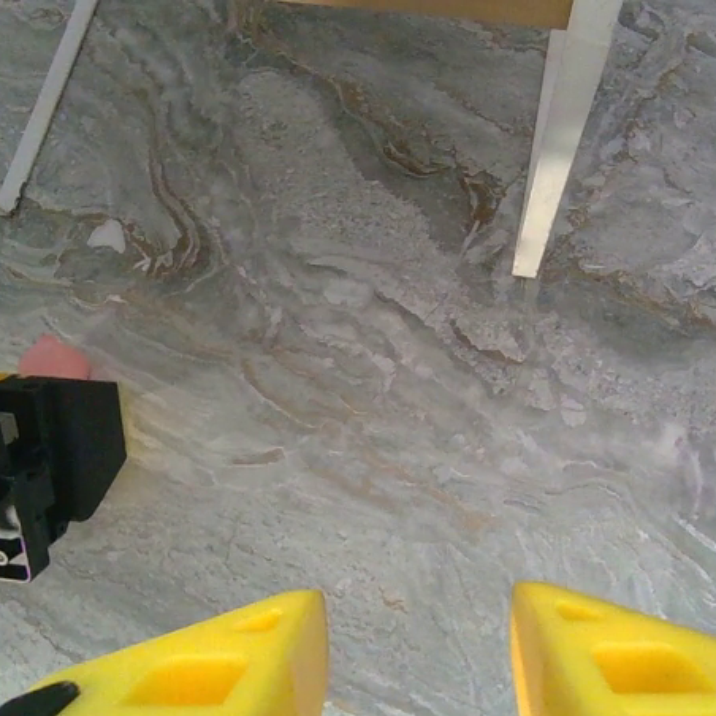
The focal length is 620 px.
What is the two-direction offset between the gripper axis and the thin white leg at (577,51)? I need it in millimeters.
right: 44 mm and up: 82 mm
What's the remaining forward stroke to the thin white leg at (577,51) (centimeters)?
12.0 cm
